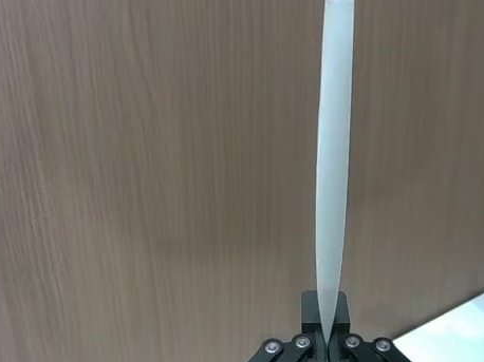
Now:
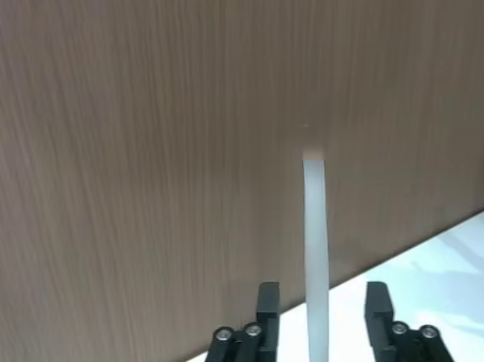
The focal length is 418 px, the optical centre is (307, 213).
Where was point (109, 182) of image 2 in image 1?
[171, 258]
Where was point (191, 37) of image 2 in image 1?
[244, 135]
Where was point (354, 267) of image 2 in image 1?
[389, 331]
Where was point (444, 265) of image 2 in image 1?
[479, 330]
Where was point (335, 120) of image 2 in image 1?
[369, 196]
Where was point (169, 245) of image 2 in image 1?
[219, 312]
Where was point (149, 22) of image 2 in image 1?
[211, 126]
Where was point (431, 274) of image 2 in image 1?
[466, 340]
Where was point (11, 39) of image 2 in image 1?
[105, 148]
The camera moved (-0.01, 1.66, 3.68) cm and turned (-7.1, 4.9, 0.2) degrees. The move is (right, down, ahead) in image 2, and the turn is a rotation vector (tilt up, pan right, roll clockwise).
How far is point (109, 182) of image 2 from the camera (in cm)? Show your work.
In image 1: (171, 258)
Lens distortion: small
Without the rotation = (171, 258) rotated by (7.1, -4.9, -0.2) degrees = (131, 207)
Disparity in y = 207 − 182 = 25 px
Pixels from centre = 207 − 213 = -6 px
Depth = (focal length × move down − pixels from centre × move ahead) / disparity = (418 × 1.66 − (-6) × 3.68) / 25 = (693.88 − (-22.08)) / 25 = 715.96 / 25 = 28.6 cm
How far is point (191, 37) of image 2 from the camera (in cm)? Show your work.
In image 1: (244, 135)
Lens distortion: small
Without the rotation = (244, 135) rotated by (7.1, -4.9, -0.2) degrees = (204, 78)
Disparity in y = 78 − 37 = 41 px
Pixels from centre = 78 − 213 = -135 px
Depth = (focal length × move down − pixels from centre × move ahead) / disparity = (418 × 1.66 − (-135) × 3.68) / 41 = (693.88 − (-496.8)) / 41 = 1190.68 / 41 = 29.0 cm
